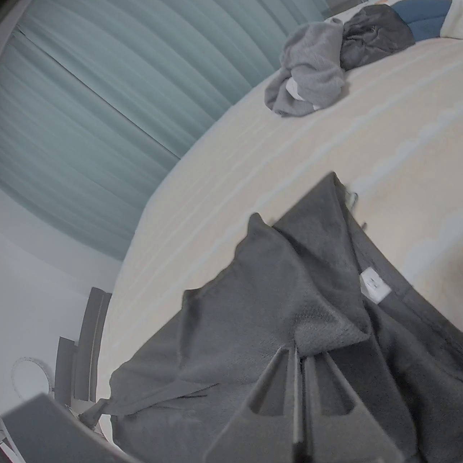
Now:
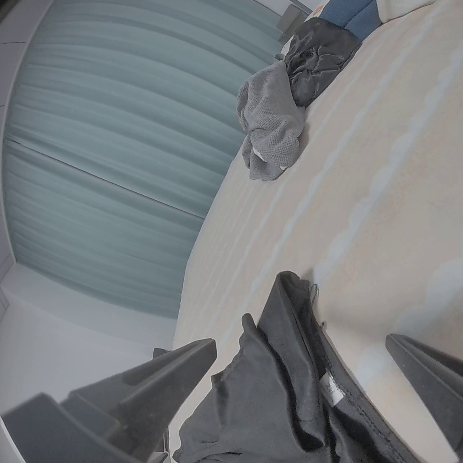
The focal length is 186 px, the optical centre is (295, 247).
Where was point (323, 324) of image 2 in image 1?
[363, 225]
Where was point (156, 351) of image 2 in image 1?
[94, 291]
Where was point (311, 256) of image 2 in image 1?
[350, 173]
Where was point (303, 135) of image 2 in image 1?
[344, 88]
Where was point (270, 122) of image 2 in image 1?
[322, 63]
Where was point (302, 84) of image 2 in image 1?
[353, 50]
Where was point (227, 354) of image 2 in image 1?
[202, 276]
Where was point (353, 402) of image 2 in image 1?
[401, 297]
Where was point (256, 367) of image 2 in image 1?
[261, 274]
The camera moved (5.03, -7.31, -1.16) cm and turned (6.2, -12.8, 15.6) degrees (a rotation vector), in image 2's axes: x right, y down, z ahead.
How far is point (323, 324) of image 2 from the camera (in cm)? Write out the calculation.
Match in image 1: (363, 225)
Lens distortion: small
With the camera's turn undone = (363, 225) rotated by (-6.2, 12.8, -15.6) degrees = (406, 219)
Disparity in y = 219 - 324 = -105 px
Pixels from centre = 219 - 247 = -28 px
Depth = (focal length * move down - pixels from centre * move ahead) / disparity = (186 * (-7.31) - (-28) * (-1.16)) / (-105) = (-1359.66 - 32.48) / (-105) = -1392.14 / (-105) = 13.3 cm
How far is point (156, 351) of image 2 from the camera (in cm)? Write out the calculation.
Match in image 1: (94, 291)
Lens distortion: too large to triangulate
Estimated depth: about 173.3 cm
